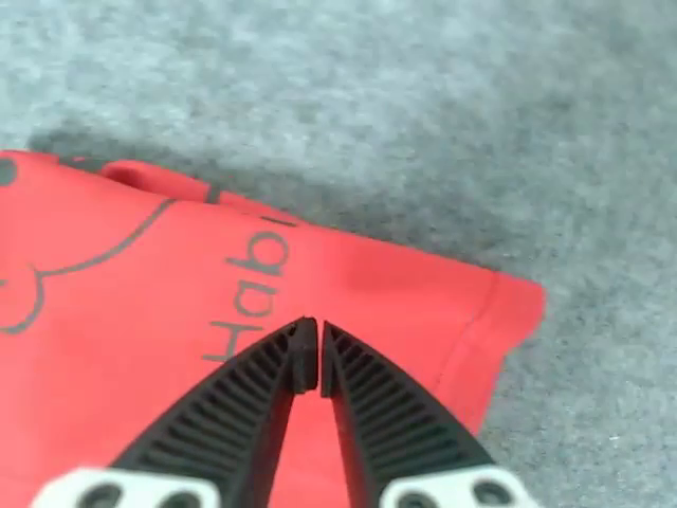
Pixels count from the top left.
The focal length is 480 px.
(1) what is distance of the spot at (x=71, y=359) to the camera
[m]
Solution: 0.147
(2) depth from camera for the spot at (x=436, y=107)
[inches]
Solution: 6.1
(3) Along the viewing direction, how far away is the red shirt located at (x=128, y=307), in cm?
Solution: 14.6
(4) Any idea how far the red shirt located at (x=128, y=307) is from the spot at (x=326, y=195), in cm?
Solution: 7.2
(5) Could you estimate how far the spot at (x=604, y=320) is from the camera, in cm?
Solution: 17.8
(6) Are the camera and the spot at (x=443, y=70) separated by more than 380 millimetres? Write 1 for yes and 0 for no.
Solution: 0
